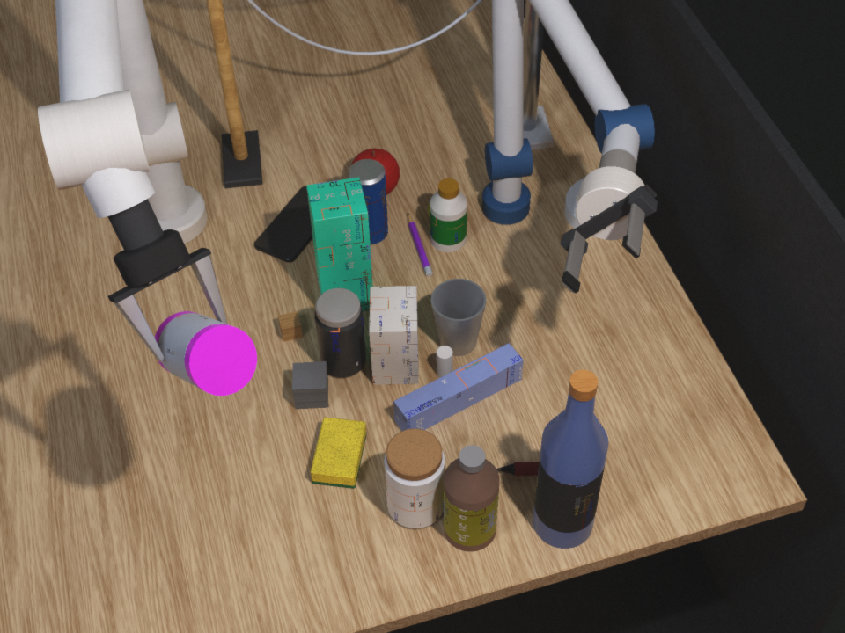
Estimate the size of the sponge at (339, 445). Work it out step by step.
Physical size: about 9.2 cm
Edges: (331, 485), (345, 419)
Size in pixels = sqrt((345 - 331)^2 + (485 - 419)^2) = 67 px
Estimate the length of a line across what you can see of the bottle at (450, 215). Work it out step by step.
Physical size: about 5.3 cm
Edges: (430, 215), (466, 215)
Size in pixels = 466 - 430 = 36 px
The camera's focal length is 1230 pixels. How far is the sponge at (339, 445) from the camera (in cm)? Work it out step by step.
Depth = focal length * physical size / size in pixels = 1230 * 9.2 / 67 = 168.9 cm
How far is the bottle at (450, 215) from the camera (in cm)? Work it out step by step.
Depth = focal length * physical size / size in pixels = 1230 * 5.3 / 36 = 181.1 cm
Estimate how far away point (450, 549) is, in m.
1.527
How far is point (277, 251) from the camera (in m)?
1.835
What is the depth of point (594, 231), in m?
1.435
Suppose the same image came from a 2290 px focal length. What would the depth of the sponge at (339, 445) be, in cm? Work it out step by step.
Depth = focal length * physical size / size in pixels = 2290 * 9.2 / 67 = 314.4 cm
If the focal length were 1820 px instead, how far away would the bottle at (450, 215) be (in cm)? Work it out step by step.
Depth = focal length * physical size / size in pixels = 1820 * 5.3 / 36 = 267.9 cm
